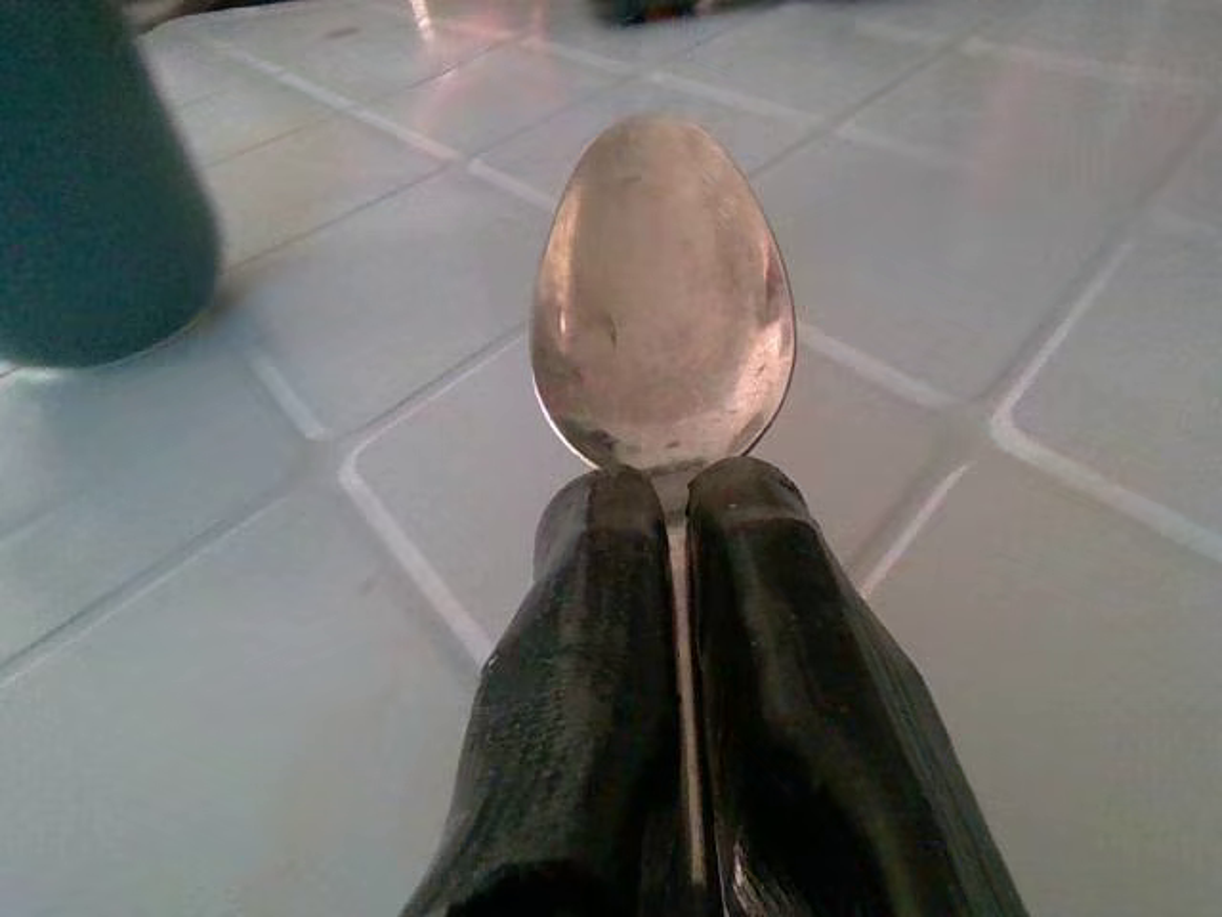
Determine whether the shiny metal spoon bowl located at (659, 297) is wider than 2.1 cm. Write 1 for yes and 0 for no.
1
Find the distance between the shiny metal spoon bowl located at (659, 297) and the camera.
4.8 in
